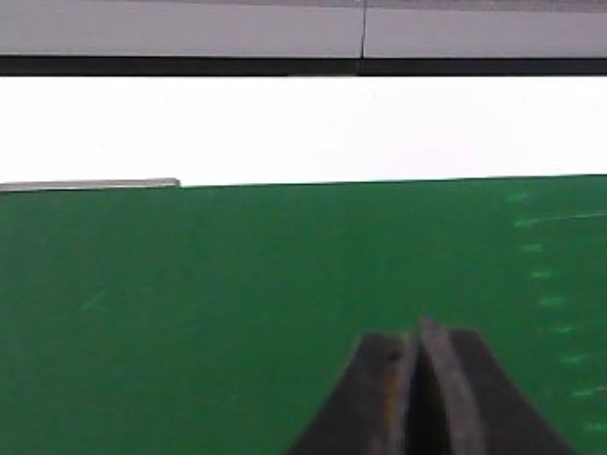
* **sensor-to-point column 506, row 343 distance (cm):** 34.3
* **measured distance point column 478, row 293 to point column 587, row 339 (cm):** 4.6
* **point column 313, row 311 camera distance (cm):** 35.4
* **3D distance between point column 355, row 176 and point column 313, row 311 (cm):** 17.1
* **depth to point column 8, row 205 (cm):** 39.2
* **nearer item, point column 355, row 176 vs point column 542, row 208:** point column 542, row 208
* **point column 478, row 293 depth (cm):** 36.1
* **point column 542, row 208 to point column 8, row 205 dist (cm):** 22.3
